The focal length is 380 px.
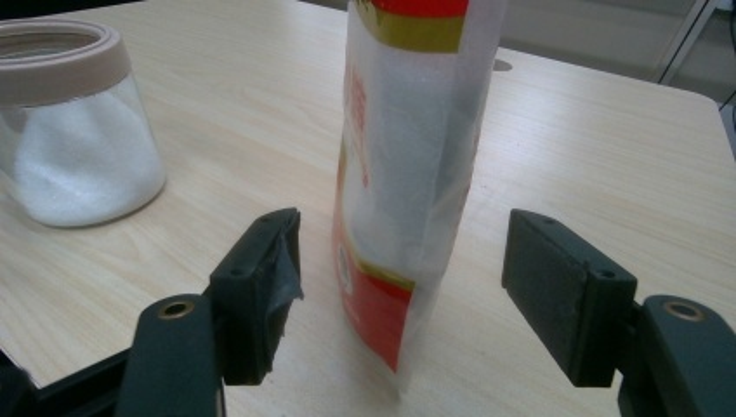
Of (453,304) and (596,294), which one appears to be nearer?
(596,294)

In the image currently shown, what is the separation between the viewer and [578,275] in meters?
0.071

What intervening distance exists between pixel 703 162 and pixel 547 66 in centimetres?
20.9

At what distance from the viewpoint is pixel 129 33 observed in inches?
19.19

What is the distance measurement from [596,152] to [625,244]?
0.109 meters

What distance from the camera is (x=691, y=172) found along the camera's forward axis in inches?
11.60

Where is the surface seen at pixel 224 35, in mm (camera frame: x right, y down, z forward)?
(-188, -228, 497)

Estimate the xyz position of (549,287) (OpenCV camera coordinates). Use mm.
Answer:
(39, 17, 81)

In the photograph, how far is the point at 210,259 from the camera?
0.205 m

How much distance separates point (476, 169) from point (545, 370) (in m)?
0.157

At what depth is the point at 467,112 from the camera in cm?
8.2

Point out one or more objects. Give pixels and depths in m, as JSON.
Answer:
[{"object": "pouch", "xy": [408, 148], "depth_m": 0.090}]

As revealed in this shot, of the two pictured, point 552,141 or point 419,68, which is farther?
point 552,141

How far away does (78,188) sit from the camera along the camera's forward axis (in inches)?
7.92

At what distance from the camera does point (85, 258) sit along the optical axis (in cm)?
20.4

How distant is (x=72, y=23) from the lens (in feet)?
0.681

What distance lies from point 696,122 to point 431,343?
373 mm

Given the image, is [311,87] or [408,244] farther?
[311,87]
